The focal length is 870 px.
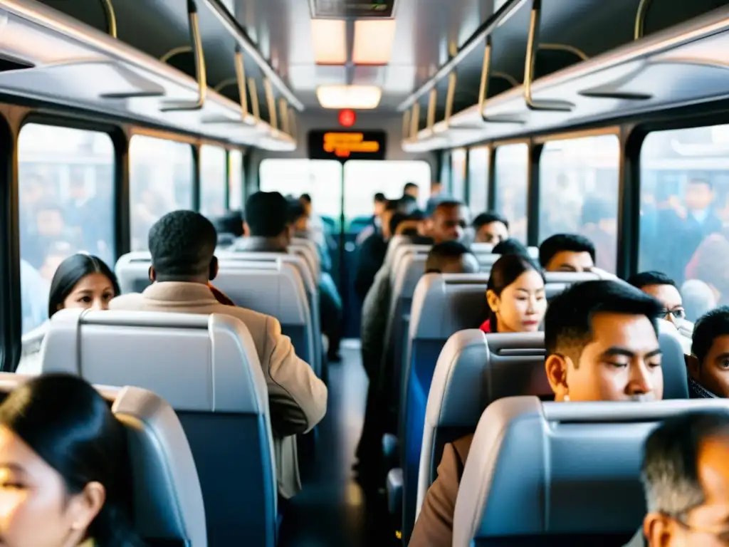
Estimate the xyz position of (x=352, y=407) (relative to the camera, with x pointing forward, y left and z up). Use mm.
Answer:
(7020, 101, -1083)

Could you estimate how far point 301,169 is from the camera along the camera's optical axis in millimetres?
12570

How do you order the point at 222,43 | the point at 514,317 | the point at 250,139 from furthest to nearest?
the point at 250,139, the point at 222,43, the point at 514,317

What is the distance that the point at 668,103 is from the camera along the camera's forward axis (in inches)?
169

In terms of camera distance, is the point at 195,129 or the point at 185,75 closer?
the point at 185,75

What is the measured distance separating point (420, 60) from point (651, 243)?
2.83 meters

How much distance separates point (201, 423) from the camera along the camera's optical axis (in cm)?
263

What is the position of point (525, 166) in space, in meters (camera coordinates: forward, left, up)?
(7.67, -1.42, 0.94)

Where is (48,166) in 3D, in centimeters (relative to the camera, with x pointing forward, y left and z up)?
(469, 170, 58)

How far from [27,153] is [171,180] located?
11.9ft

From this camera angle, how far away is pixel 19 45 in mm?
2568

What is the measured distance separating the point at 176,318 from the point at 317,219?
9.05 m

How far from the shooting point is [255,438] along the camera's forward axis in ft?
8.71

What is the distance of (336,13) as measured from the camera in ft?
14.7

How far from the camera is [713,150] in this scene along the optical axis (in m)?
4.30

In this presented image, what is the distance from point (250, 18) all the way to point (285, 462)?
120 inches

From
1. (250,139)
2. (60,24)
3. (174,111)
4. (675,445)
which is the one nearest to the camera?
(675,445)

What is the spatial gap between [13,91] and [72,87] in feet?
0.88

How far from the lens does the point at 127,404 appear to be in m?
1.60

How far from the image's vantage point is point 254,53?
6246 millimetres

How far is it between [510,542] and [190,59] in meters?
6.37

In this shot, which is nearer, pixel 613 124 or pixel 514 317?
pixel 514 317

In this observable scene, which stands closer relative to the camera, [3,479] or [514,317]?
[3,479]
